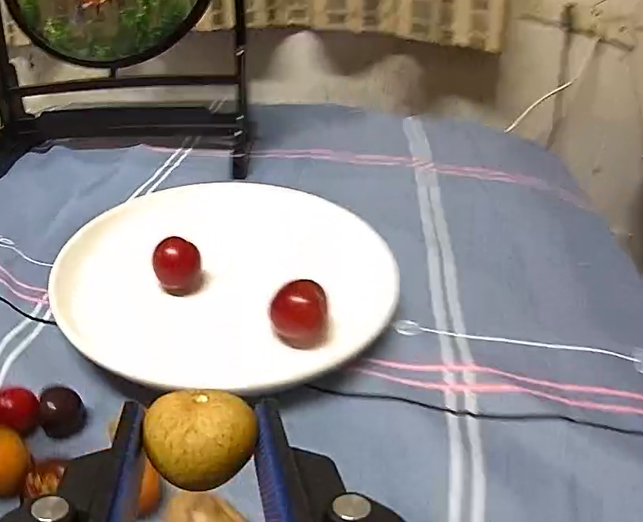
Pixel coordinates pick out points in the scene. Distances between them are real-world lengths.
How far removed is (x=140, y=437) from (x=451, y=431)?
219 mm

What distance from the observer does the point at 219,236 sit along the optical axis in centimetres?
42.4

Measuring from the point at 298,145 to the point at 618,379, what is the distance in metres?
0.463

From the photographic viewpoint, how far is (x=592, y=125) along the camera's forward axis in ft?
3.674

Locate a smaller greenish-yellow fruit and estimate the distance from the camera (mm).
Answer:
(199, 439), 98 mm

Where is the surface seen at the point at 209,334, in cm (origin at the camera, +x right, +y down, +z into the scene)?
(-7.6, 5.1, 32.6)

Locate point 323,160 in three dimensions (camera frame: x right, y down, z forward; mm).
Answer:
(5, -120, 581)

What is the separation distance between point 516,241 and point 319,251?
0.643 feet

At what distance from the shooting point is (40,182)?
521 millimetres

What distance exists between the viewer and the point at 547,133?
113.9cm

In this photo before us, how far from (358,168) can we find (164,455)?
492mm

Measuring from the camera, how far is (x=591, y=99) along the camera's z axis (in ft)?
3.567

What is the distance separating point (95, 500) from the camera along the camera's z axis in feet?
0.226

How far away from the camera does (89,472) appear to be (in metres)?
0.077

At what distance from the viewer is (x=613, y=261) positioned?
44.4cm

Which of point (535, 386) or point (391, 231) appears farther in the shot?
point (391, 231)

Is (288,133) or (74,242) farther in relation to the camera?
(288,133)

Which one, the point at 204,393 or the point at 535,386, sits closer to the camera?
the point at 204,393
